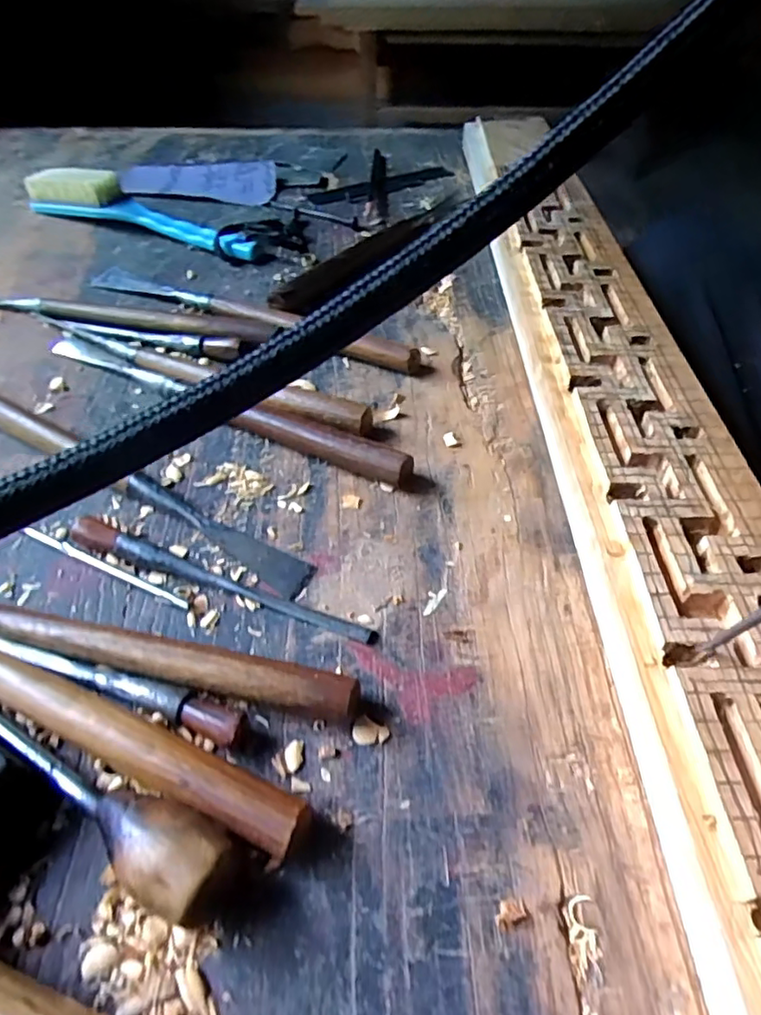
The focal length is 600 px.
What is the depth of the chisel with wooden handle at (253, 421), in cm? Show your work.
Endpoints: (64, 337), (412, 476)
True span ~ 21.7 cm
Span in the image = sqrt((412 - 64)**2 + (476 - 337)**2) = 375 px
Distance from the camera = focal length * true span / span in the image = 600 * 21.7 / 375 = 34.7 cm
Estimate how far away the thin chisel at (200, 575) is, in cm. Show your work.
Endpoints: (72, 525), (372, 645)
True span ~ 14.6 cm
Span in the image = sqrt((372 - 72)**2 + (645 - 525)**2) = 323 px
Distance from the camera = focal length * true span / span in the image = 600 * 14.6 / 323 = 27.1 cm
